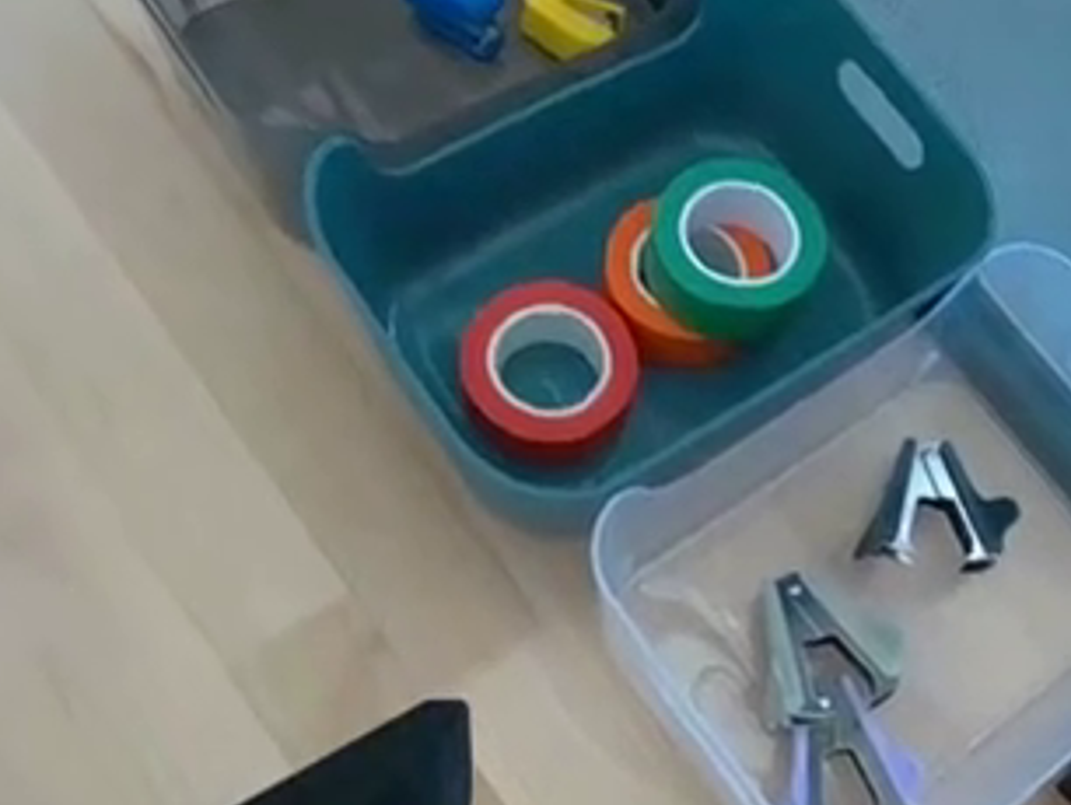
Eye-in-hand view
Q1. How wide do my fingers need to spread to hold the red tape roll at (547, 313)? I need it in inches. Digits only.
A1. 2.4

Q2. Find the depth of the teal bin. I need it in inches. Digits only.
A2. 17.1

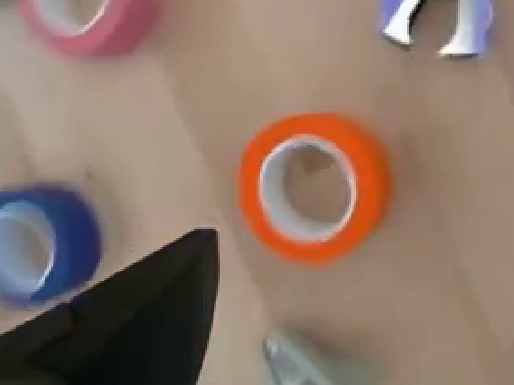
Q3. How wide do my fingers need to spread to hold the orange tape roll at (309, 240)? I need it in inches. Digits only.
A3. 2.4

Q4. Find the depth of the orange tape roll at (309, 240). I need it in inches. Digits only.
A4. 9.5

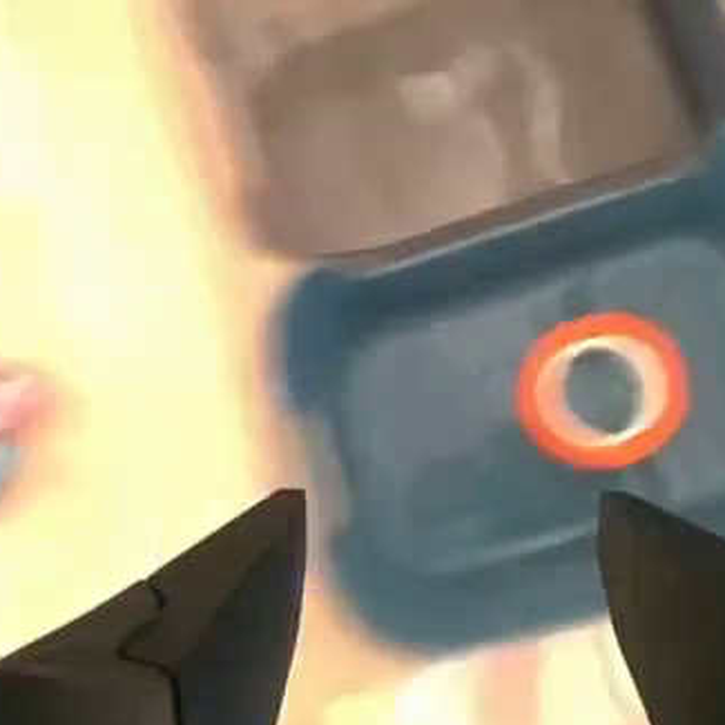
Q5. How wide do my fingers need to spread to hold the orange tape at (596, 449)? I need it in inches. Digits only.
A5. 2.8

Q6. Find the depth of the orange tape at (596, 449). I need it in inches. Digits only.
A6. 11.8

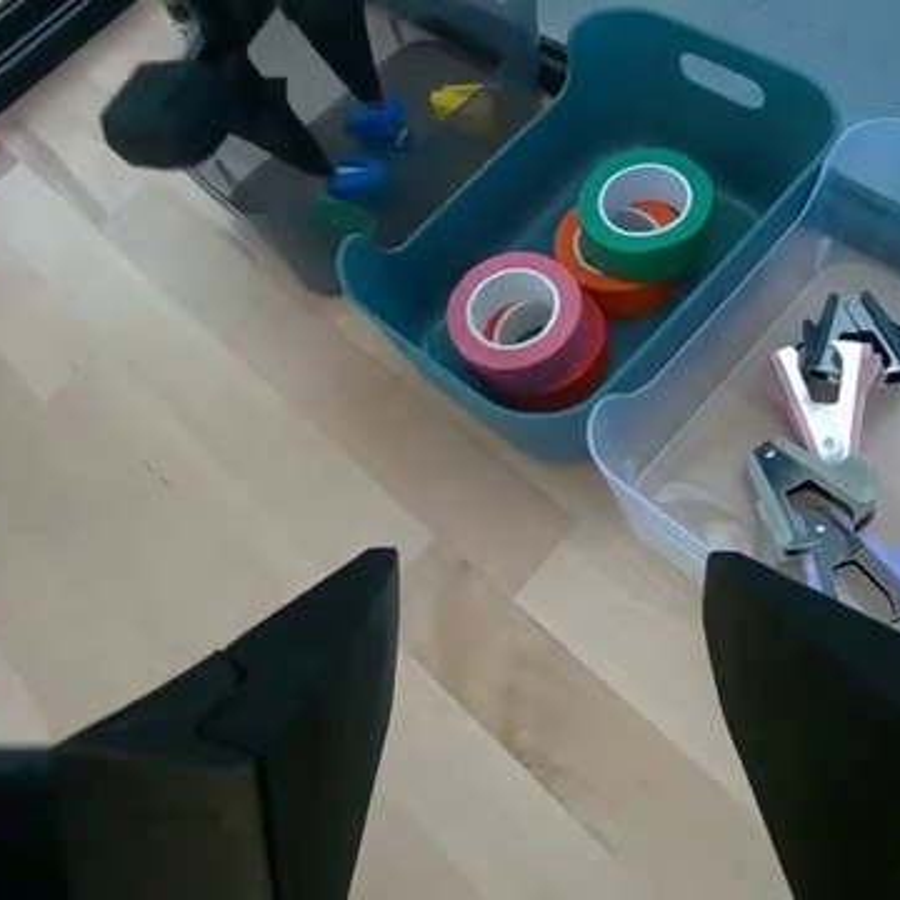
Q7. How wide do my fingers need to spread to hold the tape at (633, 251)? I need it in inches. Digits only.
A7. 2.3

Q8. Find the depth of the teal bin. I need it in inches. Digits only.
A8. 15.9

